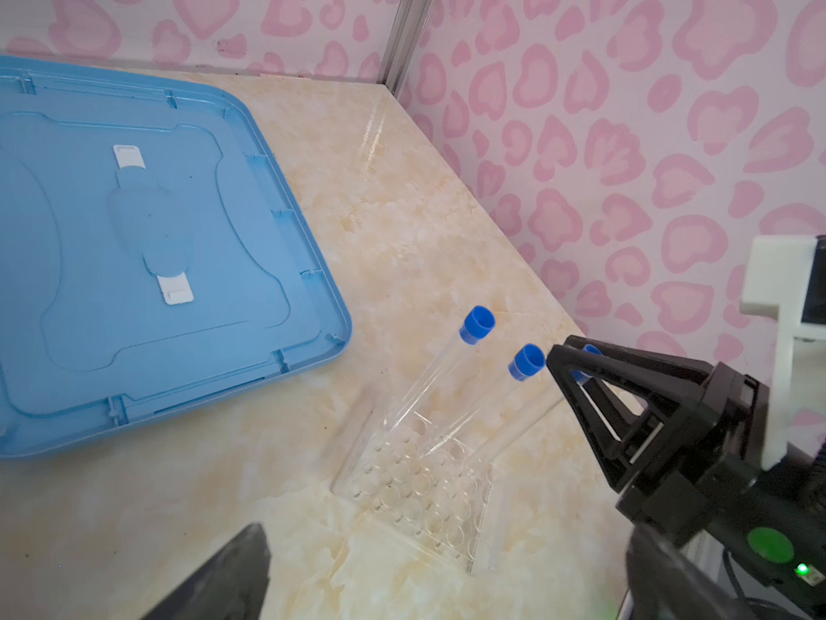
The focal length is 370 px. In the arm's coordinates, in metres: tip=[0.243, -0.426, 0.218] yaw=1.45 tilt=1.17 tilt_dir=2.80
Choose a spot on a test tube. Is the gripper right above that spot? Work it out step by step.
Test tube: pixel (478, 322)
Going straight down, the gripper lands at: (293, 602)
Error right in the picture: about 0.047 m
Error up in the picture: about 0.114 m
Picture right, in the arm's axes = (cos(yaw), sin(yaw)) = (cos(1.45), sin(1.45)) = (0.121, 0.993)
Picture up, in the arm's axes = (-sin(yaw), cos(yaw)) = (-0.993, 0.121)
Move = error right * picture right + error up * picture up = 0.047 * (0.121, 0.993) + 0.114 * (-0.993, 0.121) = (-0.108, 0.060) m
Target = tip + move = (0.243, -0.426) + (-0.108, 0.060) = (0.135, -0.366) m
Length of the move = sqrt((-0.108)^2 + 0.060^2) = 0.124 m
Lined up (within 0.02 m)? 0.124 >= 0.02, so no
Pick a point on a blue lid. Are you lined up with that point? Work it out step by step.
Blue lid: pixel (131, 287)
Going straight down, the gripper lands at: (293, 602)
Error right in the picture: about -0.160 m
Error up in the picture: about 0.183 m
Picture right, in the arm's axes = (cos(yaw), sin(yaw)) = (cos(1.45), sin(1.45)) = (0.121, 0.993)
Picture up, in the arm's axes = (-sin(yaw), cos(yaw)) = (-0.993, 0.121)
Move = error right * picture right + error up * picture up = -0.160 * (0.121, 0.993) + 0.183 * (-0.993, 0.121) = (-0.201, -0.137) m
Target = tip + move = (0.243, -0.426) + (-0.201, -0.137) = (0.042, -0.563) m
Length of the move = sqrt((-0.201)^2 + (-0.137)^2) = 0.243 m
Lined up (within 0.02 m)? 0.243 >= 0.02, so no
